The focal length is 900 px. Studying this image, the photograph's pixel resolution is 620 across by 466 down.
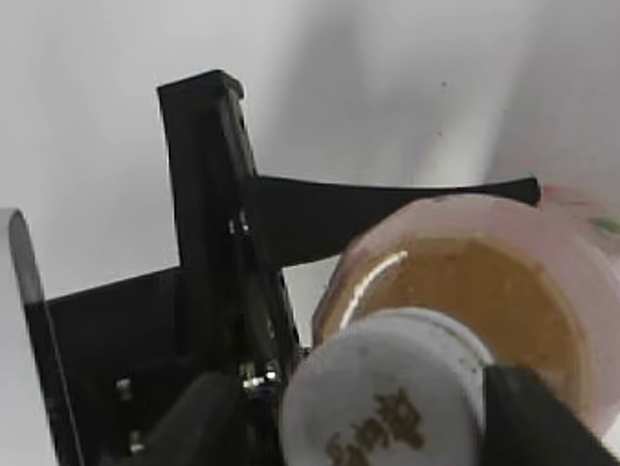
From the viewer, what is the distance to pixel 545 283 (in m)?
0.158

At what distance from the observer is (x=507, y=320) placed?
15.4 centimetres

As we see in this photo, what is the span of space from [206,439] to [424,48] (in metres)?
0.252

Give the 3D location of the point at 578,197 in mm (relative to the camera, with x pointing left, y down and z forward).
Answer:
(-90, -12, 295)

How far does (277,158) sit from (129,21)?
0.273 ft

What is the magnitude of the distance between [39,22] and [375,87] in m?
0.148

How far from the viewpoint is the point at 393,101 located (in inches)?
13.14

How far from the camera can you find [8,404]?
154 millimetres

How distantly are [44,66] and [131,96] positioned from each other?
0.042 meters

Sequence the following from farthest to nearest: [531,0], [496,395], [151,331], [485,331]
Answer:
[531,0]
[151,331]
[485,331]
[496,395]

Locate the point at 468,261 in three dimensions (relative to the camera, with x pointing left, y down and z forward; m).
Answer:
(-0.028, 0.005, 0.159)

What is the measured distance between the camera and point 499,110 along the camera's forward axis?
32.0 cm

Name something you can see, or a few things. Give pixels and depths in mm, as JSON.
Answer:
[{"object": "cap", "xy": [382, 422], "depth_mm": 118}]

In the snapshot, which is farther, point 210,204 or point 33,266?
point 210,204

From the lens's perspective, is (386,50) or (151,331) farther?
(386,50)

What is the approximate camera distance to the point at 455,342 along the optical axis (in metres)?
0.127

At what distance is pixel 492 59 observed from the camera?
319 millimetres

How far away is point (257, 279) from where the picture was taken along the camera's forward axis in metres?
0.220
